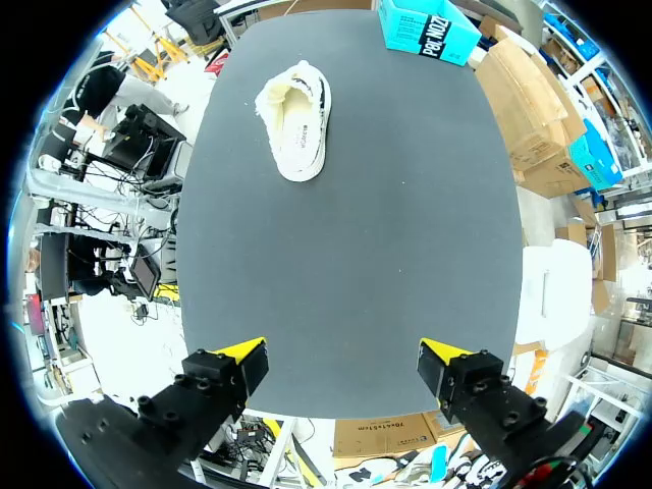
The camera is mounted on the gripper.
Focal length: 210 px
[request] Work out how far the spot at <451, 324> is from the camera's viewpoint. A rough figure will do. Tell me briefly.
[reply] It's about 32 centimeters away.
[request] Say whether the spot at <307, 90> is located less than 55 centimeters from the camera that shot this. Yes or no?
[reply] yes
[request] I want to know how far the spot at <411, 315> is from the camera. A rough figure will do. Tell me briefly.
[reply] The camera is 32 centimeters from the spot at <411, 315>.
[request] So how far away from us is the spot at <294, 101> in this picture? A rough figure will do. Tell me briefly.
[reply] Estimated at 30 centimeters.
[request] Give me the range from the camera to the spot at <327, 305>. A rough figure will do. Tell me briefly.
[reply] 33 centimeters, roughly.
[request] How far is the spot at <411, 315> away from the spot at <307, 90>? A rough figure will do. Tell me briefly.
[reply] Around 39 centimeters.
[request] The spot at <174, 367> — depth? A rough figure will do. Tell me briefly.
[reply] I'd estimate 110 centimeters.
